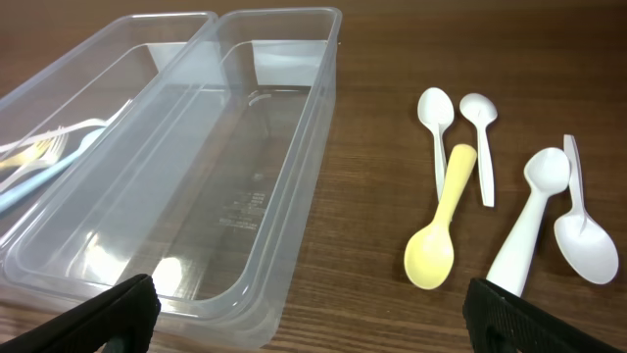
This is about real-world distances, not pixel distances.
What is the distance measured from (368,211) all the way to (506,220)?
0.109 meters

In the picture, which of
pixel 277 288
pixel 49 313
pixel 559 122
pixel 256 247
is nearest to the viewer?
pixel 256 247

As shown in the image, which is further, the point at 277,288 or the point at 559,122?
the point at 559,122

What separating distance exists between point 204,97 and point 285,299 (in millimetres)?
248

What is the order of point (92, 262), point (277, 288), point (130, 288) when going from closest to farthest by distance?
point (130, 288) → point (277, 288) → point (92, 262)

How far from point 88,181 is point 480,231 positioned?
303 millimetres

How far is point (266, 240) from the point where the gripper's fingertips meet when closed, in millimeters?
62

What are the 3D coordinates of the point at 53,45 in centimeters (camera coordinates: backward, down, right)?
(-59.2, -24.4, -48.4)

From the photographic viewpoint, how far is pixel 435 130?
0.322 metres

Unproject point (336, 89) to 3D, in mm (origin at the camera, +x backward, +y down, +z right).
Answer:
(-401, -108, 33)

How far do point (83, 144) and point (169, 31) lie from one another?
0.167 meters

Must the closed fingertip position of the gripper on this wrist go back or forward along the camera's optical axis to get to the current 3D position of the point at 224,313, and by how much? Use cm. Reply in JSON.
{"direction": "forward", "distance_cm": 4.8}

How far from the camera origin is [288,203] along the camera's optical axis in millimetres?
187

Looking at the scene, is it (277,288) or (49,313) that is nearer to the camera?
(277,288)

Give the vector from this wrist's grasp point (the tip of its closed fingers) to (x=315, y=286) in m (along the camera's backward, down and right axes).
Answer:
(-0.135, 0.046, 0.004)

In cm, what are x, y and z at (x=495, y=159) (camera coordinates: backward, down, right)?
(-29.7, -1.5, 17.3)

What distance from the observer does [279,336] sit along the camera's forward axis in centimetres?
20.9

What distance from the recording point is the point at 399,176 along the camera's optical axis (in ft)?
0.965

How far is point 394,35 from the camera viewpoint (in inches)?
19.08

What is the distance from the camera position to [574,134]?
0.308m

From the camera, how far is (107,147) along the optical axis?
0.808ft

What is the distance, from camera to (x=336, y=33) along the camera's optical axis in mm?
312

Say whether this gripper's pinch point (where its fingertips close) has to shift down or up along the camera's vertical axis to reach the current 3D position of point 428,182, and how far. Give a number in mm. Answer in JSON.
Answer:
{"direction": "up", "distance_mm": 28}

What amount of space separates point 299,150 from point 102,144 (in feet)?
0.511

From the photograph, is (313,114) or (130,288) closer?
(130,288)

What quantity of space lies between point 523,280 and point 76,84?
1.462 ft

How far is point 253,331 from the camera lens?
191mm
